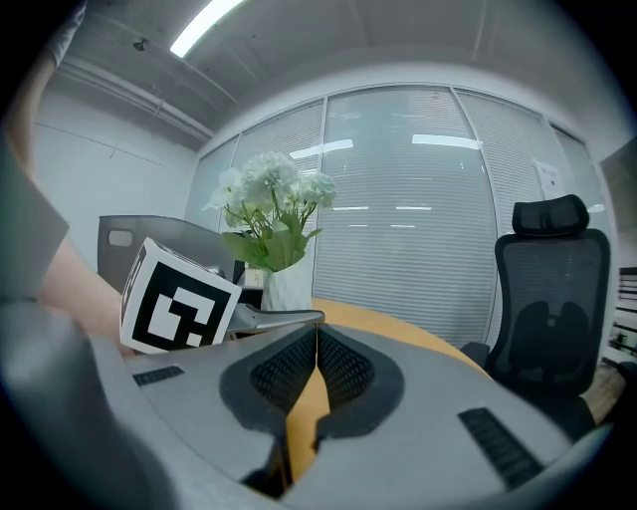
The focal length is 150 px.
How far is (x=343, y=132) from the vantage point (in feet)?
2.952

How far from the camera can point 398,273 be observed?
2.383ft

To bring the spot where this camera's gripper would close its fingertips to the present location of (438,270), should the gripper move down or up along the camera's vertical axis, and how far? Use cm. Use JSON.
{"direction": "down", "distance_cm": 4.3}

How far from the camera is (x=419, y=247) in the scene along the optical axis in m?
0.692

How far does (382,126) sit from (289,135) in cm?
76.5

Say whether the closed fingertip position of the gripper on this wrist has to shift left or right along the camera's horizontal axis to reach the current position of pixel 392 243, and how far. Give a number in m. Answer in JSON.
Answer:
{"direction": "right", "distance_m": 0.394}

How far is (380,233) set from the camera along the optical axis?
0.777m

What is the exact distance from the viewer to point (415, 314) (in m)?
0.672

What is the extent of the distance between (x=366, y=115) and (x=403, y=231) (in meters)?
0.900

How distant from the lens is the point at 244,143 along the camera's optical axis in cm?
133.0

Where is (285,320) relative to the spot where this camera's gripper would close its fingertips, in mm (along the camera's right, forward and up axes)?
(-26, 29, -13)

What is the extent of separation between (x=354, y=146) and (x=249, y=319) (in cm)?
110.1

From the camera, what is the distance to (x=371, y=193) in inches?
31.83

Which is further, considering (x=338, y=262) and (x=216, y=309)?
(x=338, y=262)

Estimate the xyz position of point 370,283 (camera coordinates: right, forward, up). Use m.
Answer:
(0.277, 0.780, -0.172)

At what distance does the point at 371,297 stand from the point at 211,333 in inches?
31.49

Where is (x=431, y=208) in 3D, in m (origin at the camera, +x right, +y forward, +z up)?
(0.594, 0.674, 0.228)

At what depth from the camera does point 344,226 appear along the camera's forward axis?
2.819 feet

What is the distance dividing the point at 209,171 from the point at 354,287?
2.181 metres

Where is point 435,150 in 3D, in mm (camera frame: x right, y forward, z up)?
(692, 662, 602)

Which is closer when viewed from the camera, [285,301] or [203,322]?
[203,322]

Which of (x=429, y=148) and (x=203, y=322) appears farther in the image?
(x=429, y=148)

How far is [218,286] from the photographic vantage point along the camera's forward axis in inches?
3.37

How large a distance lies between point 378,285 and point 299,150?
1110 mm

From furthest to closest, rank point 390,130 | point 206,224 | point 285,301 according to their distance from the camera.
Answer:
point 206,224
point 390,130
point 285,301

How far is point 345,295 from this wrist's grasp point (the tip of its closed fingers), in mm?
762

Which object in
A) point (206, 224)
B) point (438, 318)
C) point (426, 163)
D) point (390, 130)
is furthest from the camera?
point (206, 224)
